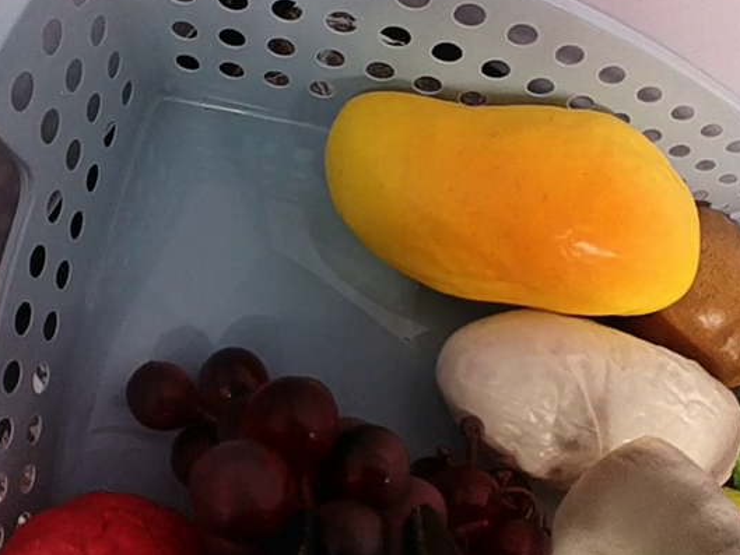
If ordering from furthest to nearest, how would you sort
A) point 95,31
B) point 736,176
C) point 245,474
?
point 736,176, point 95,31, point 245,474

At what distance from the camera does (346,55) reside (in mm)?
124

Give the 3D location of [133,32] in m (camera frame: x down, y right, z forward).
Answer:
(-0.072, -0.069, 0.116)

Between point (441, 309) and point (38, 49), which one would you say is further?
point (441, 309)

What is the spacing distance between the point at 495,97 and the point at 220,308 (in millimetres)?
102

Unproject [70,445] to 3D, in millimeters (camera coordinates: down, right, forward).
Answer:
(52, -92, 122)

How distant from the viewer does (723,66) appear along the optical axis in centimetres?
14.4

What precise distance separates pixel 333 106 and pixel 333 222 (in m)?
0.038

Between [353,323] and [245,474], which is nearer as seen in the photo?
[245,474]

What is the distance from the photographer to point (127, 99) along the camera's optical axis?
0.425ft

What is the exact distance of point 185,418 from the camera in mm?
113

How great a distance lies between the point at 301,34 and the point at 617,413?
5.25 inches

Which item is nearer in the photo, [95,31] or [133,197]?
[95,31]

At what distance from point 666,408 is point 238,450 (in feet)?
0.371

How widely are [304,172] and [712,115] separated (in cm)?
13.2

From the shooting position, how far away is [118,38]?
4.34 inches

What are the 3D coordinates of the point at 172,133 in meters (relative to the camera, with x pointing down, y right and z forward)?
(-0.048, -0.066, 0.147)

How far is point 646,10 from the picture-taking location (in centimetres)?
14.4

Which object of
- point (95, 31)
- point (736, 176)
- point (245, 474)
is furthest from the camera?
point (736, 176)

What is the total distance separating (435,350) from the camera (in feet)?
0.500

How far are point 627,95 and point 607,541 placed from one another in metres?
0.116

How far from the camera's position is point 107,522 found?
0.272ft

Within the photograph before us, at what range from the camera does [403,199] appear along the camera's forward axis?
0.398 feet
